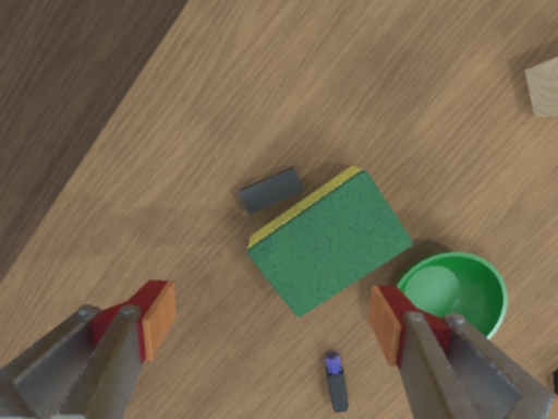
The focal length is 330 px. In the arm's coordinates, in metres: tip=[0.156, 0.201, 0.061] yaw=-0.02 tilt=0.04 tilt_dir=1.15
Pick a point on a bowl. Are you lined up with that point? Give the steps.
Bowl: pixel (457, 288)
Spot straight below the gripper: (272, 240)
Error right in the image: about 0.154 m
Error up in the image: about -0.049 m
Image right, in the arm's axes = (cos(yaw), sin(yaw)) = (cos(-0.02), sin(-0.02)) = (1.000, -0.020)
Image up, in the arm's axes = (-sin(yaw), cos(yaw)) = (0.020, 1.000)
Move = error right * image right + error up * image up = 0.154 * (1.000, -0.020) + (-0.049) * (0.020, 1.000) = (0.153, -0.052) m
Goal = tip + move = (0.156, 0.201) + (0.153, -0.052) = (0.309, 0.149) m
Distance to move = sqrt(0.153^2 + (-0.052)^2) = 0.162 m
Lined up (within 0.02 m)? 0.162 >= 0.02, so no
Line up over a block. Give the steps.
Block: pixel (270, 190)
Spot straight below the gripper: (272, 240)
Error right in the image: about -0.002 m
Error up in the image: about 0.031 m
Image right, in the arm's axes = (cos(yaw), sin(yaw)) = (cos(-0.02), sin(-0.02)) = (1.000, -0.020)
Image up, in the arm's axes = (-sin(yaw), cos(yaw)) = (0.020, 1.000)
Move = error right * image right + error up * image up = -0.002 * (1.000, -0.020) + 0.031 * (0.020, 1.000) = (-0.001, 0.031) m
Goal = tip + move = (0.156, 0.201) + (-0.001, 0.031) = (0.155, 0.232) m
Distance to move = sqrt((-0.001)^2 + 0.031^2) = 0.031 m
Lined up to begin with (within 0.02 m)? 0.031 >= 0.02, so no
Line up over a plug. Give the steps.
Plug: pixel (336, 382)
Spot straight below the gripper: (272, 240)
Error right in the image: about 0.058 m
Error up in the image: about -0.133 m
Image right, in the arm's axes = (cos(yaw), sin(yaw)) = (cos(-0.02), sin(-0.02)) = (1.000, -0.020)
Image up, in the arm's axes = (-sin(yaw), cos(yaw)) = (0.020, 1.000)
Move = error right * image right + error up * image up = 0.058 * (1.000, -0.020) + (-0.133) * (0.020, 1.000) = (0.055, -0.134) m
Goal = tip + move = (0.156, 0.201) + (0.055, -0.134) = (0.211, 0.067) m
Distance to move = sqrt(0.055^2 + (-0.134)^2) = 0.145 m
Lined up to begin with (within 0.02 m)? 0.145 >= 0.02, so no
